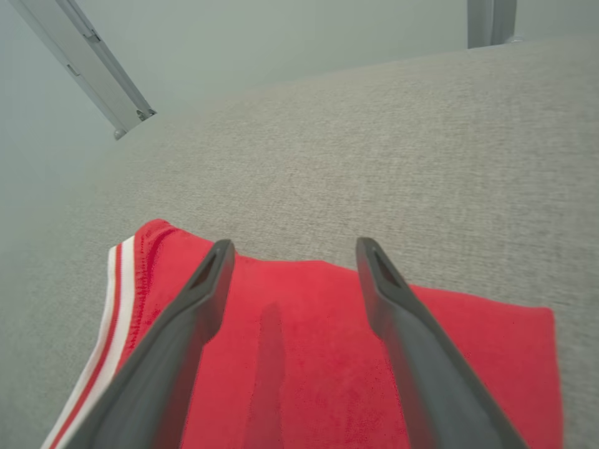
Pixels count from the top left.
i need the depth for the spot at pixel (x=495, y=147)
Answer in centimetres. 18 centimetres
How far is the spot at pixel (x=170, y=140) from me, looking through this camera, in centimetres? 39 centimetres
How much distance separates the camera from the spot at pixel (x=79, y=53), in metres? 0.86 metres
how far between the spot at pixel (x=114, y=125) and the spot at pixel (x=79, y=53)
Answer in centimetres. 22 centimetres
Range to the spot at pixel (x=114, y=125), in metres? 0.97 metres
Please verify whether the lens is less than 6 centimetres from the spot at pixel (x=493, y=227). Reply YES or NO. NO
